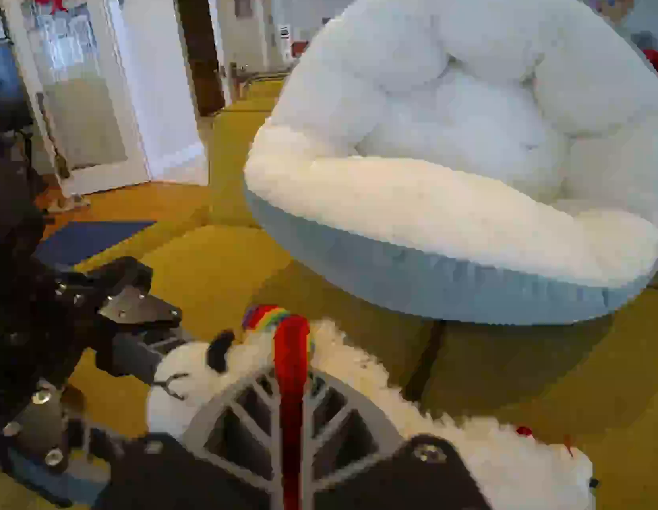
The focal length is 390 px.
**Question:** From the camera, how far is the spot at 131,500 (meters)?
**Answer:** 0.06 meters

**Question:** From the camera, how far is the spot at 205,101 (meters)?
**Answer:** 3.89 meters

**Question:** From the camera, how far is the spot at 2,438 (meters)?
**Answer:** 0.11 meters

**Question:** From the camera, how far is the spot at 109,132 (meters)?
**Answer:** 3.12 meters

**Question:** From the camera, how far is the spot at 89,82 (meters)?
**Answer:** 2.89 meters

